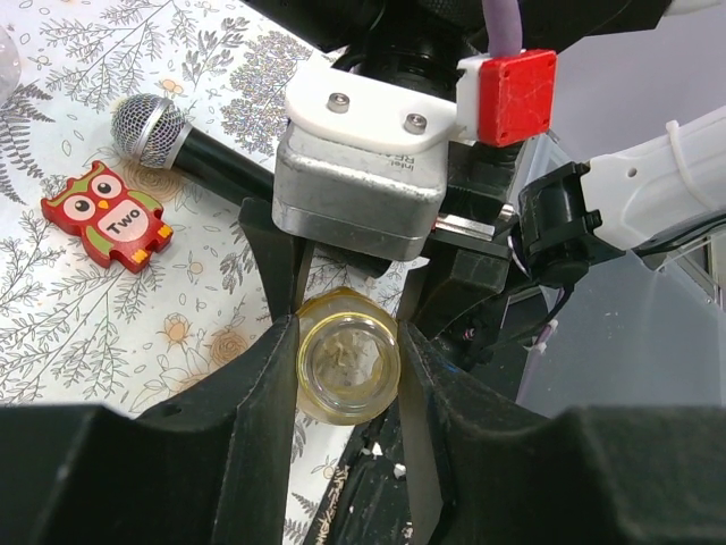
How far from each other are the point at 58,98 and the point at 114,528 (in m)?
0.37

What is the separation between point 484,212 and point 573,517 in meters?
0.09

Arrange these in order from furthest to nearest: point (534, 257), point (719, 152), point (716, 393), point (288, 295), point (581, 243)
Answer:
1. point (716, 393)
2. point (534, 257)
3. point (581, 243)
4. point (719, 152)
5. point (288, 295)

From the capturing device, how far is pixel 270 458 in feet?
0.31

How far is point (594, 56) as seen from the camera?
54.7 centimetres

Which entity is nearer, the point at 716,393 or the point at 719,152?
the point at 719,152

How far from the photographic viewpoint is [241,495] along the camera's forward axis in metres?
0.07

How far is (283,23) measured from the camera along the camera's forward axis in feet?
0.60

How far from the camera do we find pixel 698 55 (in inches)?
19.81

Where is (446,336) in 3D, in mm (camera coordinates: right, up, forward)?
(87, -57, 421)

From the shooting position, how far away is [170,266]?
317 millimetres

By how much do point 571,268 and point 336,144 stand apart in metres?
0.31

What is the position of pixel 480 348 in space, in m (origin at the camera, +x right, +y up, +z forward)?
(0.122, -0.069, 0.429)

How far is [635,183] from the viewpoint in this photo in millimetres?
316

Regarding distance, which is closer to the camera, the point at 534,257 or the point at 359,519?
the point at 359,519

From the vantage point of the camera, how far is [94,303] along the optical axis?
285mm

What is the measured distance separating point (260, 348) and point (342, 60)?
5.48 inches
